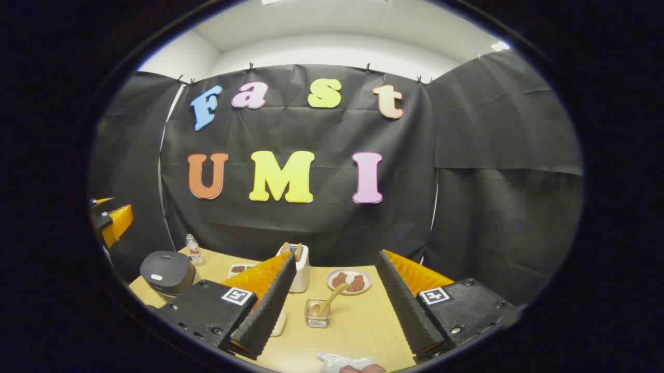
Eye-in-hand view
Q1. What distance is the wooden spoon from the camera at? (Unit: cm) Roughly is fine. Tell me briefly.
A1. I'd estimate 37 cm.

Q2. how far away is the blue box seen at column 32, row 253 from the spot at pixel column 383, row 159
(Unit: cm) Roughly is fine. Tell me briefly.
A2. I can't spot any blue box.

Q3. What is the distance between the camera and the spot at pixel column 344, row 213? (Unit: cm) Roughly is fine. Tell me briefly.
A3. Around 89 cm.

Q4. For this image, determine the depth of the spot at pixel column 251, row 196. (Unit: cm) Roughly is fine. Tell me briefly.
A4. The camera is 85 cm from the spot at pixel column 251, row 196.

